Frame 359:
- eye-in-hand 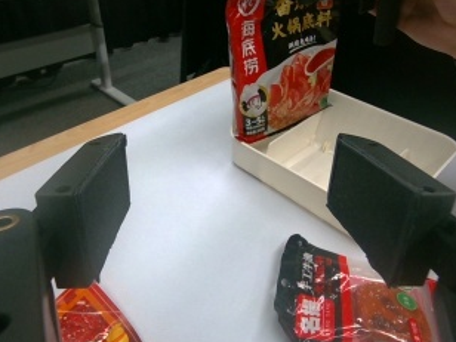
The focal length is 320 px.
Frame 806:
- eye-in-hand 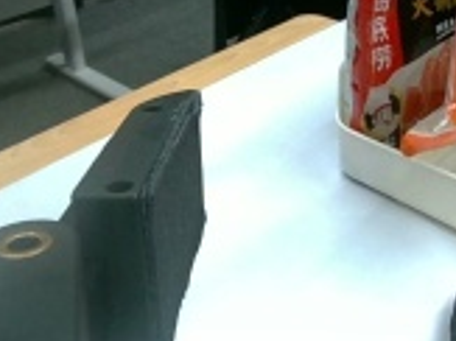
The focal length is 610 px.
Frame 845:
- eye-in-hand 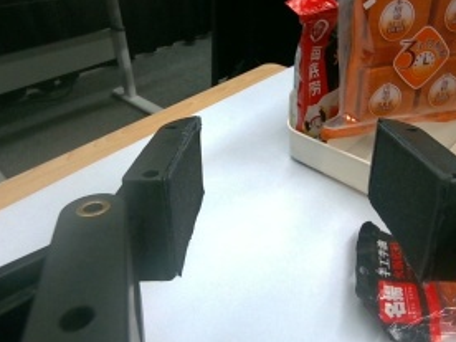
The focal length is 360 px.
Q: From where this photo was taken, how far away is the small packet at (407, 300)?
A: approx. 28.8 centimeters
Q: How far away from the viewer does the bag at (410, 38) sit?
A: approx. 33.6 centimeters
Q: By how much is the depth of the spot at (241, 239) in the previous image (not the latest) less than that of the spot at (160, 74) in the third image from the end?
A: 173.6 centimeters
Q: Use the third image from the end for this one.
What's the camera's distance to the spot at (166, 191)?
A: approx. 40.2 centimeters
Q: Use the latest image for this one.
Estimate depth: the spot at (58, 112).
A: approx. 194.3 centimeters
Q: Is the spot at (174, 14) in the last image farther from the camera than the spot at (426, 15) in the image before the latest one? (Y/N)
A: Y
